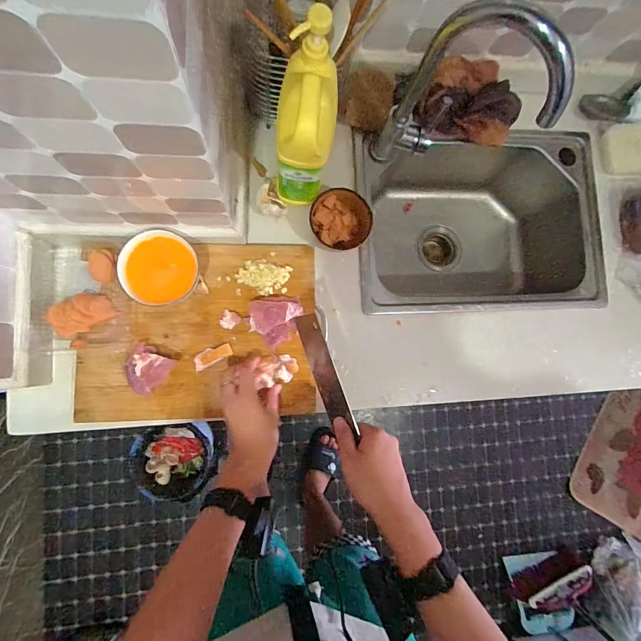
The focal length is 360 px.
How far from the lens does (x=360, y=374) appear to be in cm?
62.6

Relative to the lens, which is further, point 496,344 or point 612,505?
point 612,505

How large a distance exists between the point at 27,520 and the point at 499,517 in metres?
1.665

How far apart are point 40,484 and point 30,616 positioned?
0.392m

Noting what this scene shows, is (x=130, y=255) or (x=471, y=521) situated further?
(x=471, y=521)

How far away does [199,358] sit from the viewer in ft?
1.854

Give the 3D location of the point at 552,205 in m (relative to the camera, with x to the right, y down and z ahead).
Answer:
(0.489, -0.243, 0.765)

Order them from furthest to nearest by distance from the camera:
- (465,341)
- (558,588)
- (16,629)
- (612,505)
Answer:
(612,505) → (558,588) → (16,629) → (465,341)

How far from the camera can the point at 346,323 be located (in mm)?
632

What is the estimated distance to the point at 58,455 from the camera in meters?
1.226

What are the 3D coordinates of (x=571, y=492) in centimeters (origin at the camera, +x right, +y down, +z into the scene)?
(99.1, 68.0, 143.7)

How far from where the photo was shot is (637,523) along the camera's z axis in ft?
4.730

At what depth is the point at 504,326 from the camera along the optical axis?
0.672 meters

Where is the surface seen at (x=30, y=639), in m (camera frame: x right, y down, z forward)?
(-0.902, 0.994, 1.134)

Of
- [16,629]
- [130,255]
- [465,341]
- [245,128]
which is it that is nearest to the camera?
[130,255]

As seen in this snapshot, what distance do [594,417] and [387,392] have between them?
4.459ft

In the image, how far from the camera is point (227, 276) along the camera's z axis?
0.592 m

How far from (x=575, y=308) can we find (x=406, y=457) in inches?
17.04

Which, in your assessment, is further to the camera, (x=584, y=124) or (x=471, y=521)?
(x=471, y=521)

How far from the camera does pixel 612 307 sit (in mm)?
697

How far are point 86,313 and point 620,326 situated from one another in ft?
3.081

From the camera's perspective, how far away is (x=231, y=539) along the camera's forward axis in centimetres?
42.5

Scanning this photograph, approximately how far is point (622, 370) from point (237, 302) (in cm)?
69.2
